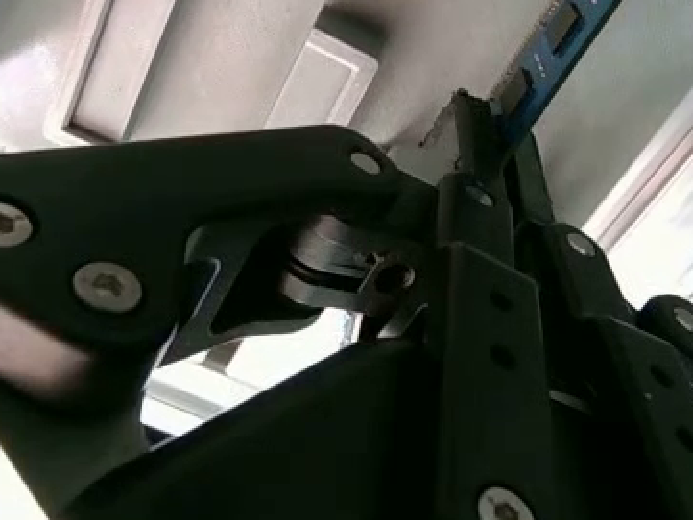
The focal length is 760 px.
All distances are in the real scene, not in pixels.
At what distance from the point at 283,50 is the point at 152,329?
0.122 meters

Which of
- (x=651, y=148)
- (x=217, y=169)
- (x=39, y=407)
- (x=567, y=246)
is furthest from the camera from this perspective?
(x=651, y=148)

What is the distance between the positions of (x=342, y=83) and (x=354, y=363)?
10.6cm

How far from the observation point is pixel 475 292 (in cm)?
9.4

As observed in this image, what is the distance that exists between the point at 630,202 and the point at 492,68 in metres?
0.059

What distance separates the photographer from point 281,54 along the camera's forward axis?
7.31 inches

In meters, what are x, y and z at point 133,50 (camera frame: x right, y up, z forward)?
(-0.050, 0.049, 0.181)

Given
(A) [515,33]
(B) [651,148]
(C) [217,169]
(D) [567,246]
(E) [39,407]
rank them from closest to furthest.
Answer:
(E) [39,407], (C) [217,169], (D) [567,246], (A) [515,33], (B) [651,148]

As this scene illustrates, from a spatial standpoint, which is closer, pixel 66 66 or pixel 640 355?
pixel 640 355

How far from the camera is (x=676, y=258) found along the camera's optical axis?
0.216 metres

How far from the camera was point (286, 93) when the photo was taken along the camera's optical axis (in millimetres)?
183

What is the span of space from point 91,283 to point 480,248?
0.053m

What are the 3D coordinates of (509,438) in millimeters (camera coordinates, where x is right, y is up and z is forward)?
(16, -18, 75)

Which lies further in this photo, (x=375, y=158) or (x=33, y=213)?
(x=375, y=158)

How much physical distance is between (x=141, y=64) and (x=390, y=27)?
0.196ft

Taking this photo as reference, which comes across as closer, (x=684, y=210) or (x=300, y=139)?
(x=300, y=139)

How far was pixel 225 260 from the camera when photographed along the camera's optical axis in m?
0.102

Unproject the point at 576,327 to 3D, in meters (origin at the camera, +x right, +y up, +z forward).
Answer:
(0.032, -0.009, 0.105)

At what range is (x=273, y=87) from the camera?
190 millimetres

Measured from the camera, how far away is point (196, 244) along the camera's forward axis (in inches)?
3.71

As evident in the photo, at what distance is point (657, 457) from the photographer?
3.14 inches

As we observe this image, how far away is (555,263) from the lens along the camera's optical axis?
0.389 feet
